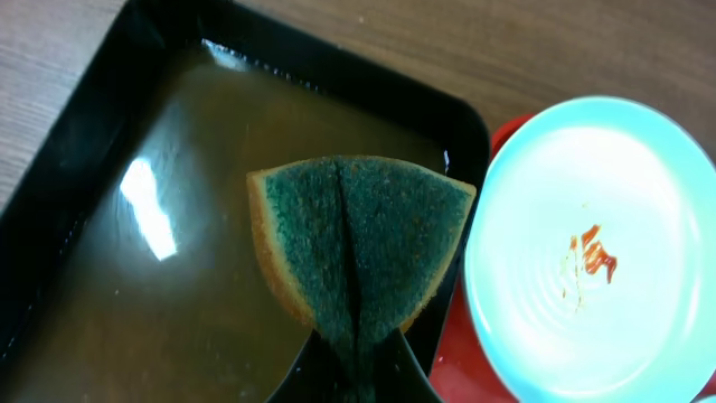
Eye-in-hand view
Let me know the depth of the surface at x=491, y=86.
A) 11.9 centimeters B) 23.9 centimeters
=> B
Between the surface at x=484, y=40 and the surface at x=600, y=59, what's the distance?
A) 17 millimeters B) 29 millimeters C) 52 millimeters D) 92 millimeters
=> D
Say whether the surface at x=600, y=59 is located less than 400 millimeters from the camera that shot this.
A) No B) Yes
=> B
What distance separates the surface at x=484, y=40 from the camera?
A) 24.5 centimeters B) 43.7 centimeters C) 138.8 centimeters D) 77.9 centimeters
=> A
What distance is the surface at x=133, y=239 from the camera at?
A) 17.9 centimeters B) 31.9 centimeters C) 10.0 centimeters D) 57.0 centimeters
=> A
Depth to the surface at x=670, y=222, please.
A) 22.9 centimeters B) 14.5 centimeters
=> A
